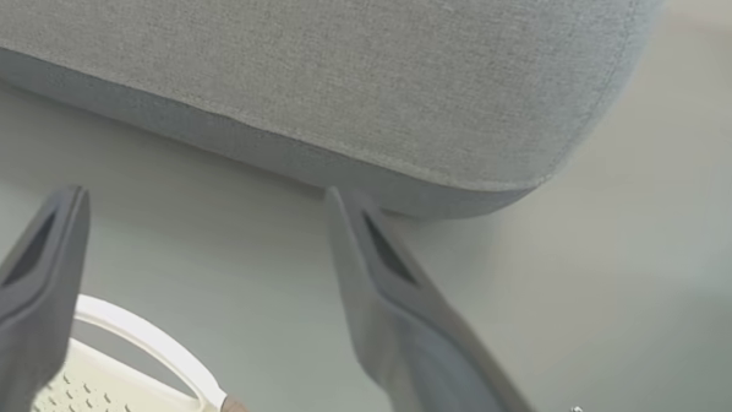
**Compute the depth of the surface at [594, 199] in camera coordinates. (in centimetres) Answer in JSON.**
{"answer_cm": 63.8}

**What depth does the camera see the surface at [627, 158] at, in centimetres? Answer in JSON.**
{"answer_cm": 69.1}

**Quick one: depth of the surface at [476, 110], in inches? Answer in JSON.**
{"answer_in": 15.1}

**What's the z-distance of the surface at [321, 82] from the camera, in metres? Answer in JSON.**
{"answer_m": 0.391}

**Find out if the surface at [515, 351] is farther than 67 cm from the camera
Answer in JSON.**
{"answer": false}

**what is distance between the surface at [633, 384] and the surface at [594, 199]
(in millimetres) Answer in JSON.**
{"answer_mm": 189}

